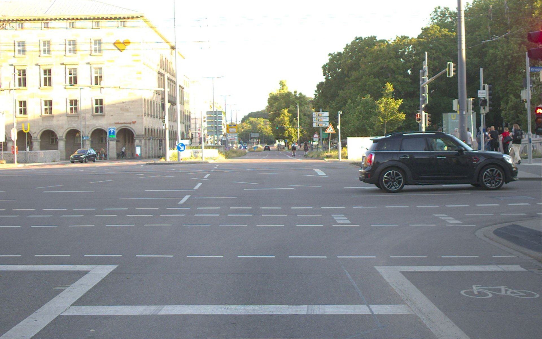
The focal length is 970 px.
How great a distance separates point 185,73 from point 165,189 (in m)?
36.6

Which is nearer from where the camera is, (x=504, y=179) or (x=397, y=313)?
(x=397, y=313)

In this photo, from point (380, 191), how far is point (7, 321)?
1886cm

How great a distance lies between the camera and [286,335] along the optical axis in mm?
7940

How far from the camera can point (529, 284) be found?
1082 centimetres

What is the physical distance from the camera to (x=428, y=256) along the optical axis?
1352 cm

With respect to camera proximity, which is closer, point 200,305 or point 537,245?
point 200,305

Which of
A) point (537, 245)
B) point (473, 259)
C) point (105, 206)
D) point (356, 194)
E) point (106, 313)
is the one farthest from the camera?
point (356, 194)

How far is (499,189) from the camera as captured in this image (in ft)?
85.6

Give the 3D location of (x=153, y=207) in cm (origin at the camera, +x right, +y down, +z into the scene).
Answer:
(-267, 94, 2241)

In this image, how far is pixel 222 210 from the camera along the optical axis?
21.2 meters

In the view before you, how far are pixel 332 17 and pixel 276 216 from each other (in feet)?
76.6

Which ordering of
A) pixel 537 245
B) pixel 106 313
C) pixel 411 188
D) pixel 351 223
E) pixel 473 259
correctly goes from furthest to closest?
1. pixel 411 188
2. pixel 351 223
3. pixel 537 245
4. pixel 473 259
5. pixel 106 313

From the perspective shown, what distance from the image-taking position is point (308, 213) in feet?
66.9

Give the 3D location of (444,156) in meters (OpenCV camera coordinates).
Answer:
(4.65, -0.24, 25.69)

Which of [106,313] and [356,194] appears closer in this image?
[106,313]

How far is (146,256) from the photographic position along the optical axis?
13325mm

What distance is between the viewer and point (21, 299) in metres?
9.71

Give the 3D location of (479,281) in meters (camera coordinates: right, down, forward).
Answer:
(2.43, 1.32, 11.18)

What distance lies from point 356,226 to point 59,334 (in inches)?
402

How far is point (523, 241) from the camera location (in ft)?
49.5

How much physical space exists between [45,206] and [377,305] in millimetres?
14595

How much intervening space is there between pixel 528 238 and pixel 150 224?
22.2 ft
